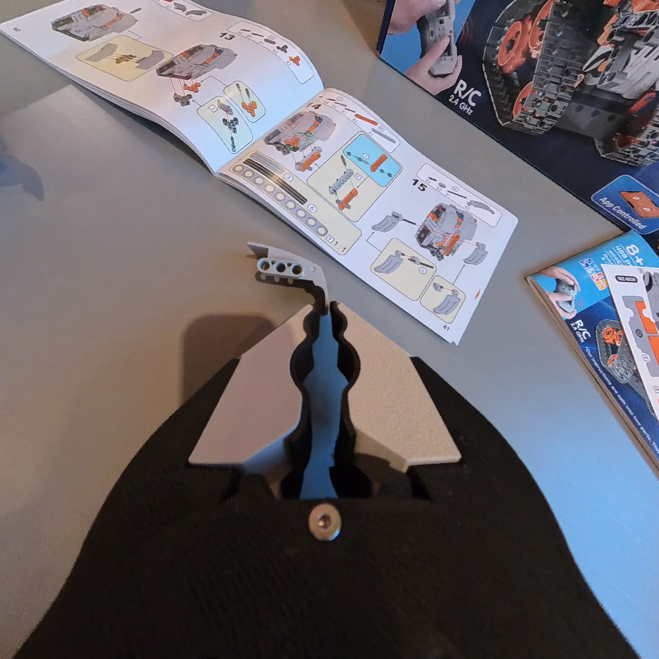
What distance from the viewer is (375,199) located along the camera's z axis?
0.629 ft

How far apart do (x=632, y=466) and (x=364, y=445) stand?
0.201m

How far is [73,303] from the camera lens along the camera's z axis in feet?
0.455

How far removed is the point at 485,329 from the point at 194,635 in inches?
7.37

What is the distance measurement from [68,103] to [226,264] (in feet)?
0.495

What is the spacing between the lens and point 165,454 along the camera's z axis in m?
0.066

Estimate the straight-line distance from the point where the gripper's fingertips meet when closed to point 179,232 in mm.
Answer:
97

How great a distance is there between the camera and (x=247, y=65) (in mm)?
190

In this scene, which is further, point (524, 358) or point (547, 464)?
point (524, 358)

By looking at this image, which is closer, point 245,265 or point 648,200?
point 245,265

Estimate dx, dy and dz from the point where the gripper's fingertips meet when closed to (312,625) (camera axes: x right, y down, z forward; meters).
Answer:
(-0.001, 0.055, -0.114)

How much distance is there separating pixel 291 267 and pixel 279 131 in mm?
118

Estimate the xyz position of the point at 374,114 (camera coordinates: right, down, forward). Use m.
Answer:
(0.035, -0.165, 0.212)

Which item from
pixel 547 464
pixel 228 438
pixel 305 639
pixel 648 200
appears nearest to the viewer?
pixel 305 639

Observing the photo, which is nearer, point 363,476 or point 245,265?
point 363,476

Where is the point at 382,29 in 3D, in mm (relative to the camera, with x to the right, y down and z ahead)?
(45, -252, 232)

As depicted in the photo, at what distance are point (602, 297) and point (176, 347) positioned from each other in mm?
280

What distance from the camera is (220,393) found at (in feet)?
0.269

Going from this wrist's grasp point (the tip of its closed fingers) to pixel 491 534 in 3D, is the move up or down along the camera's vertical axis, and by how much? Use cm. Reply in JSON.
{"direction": "down", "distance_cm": 4.9}

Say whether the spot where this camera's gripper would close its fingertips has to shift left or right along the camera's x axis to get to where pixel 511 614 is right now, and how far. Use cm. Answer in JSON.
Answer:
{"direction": "right", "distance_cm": 2.8}

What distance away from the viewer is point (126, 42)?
0.641 ft

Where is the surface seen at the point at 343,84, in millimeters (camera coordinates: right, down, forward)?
(11, -203, 230)

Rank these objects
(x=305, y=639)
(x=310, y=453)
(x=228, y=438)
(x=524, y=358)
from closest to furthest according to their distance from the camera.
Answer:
(x=305, y=639)
(x=228, y=438)
(x=310, y=453)
(x=524, y=358)

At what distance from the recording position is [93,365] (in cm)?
13.1

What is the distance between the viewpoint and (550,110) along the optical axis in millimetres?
204

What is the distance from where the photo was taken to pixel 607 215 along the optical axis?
0.230m
